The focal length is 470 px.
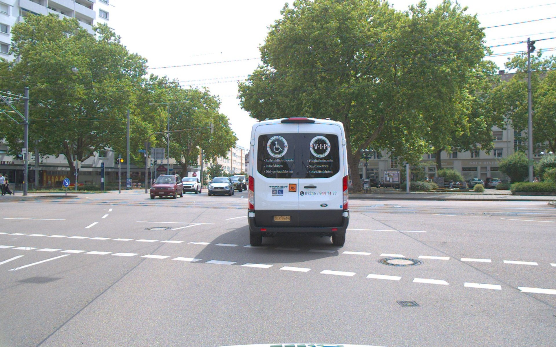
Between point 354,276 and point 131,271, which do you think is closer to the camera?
point 354,276

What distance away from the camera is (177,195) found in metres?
30.3

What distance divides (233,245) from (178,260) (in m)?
1.96

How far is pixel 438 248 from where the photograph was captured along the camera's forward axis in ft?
30.7

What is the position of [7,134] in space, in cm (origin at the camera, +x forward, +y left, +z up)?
(5437, 3200, 399)

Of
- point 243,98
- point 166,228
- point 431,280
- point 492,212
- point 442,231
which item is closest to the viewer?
point 431,280

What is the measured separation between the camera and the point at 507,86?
6256 cm

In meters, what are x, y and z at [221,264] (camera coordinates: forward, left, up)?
(7.83, 1.01, -1.50)

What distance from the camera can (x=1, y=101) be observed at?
203 feet

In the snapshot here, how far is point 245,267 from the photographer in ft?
25.1

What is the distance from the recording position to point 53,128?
5535cm

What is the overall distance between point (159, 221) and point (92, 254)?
6412 millimetres

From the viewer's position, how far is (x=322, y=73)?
47015mm

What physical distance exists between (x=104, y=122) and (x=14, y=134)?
13019mm

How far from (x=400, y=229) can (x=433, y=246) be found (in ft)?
9.19

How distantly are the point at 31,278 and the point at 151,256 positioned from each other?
2080 mm

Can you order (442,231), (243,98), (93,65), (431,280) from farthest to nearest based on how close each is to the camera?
(93,65), (243,98), (442,231), (431,280)

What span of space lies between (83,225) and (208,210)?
606 centimetres

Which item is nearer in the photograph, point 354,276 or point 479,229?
point 354,276

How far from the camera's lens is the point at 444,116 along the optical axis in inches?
1600

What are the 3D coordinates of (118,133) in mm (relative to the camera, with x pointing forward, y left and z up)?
(57392, 20189, 4411)

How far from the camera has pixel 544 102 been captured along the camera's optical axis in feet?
188
